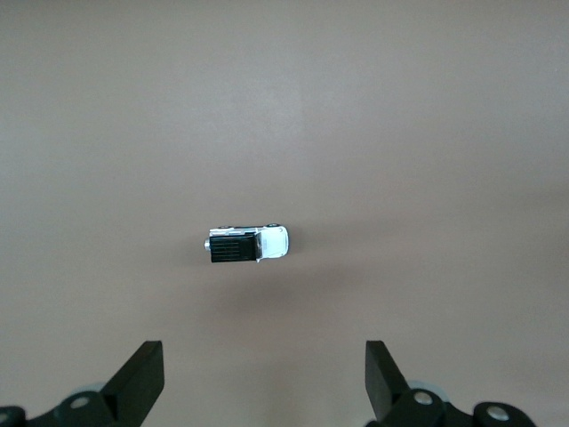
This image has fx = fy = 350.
> At what distance from the camera does the spot at pixel (x=195, y=384) appear, in meters?
0.618
> What depth would a depth sensor at the camera report for the spot at pixel (x=365, y=173), in meters?
0.567
> Give me the depth of the spot at pixel (x=328, y=238). Report lengths in meters.
0.583
> need distance the spot at pixel (x=365, y=173) to the spot at pixel (x=159, y=113)
Report lengths in meters.
0.345
> What depth does the camera see the spot at pixel (x=458, y=124) at, in meters?
0.558
> Give me the depth of the spot at pixel (x=27, y=380). Report lengths in meters.
0.608
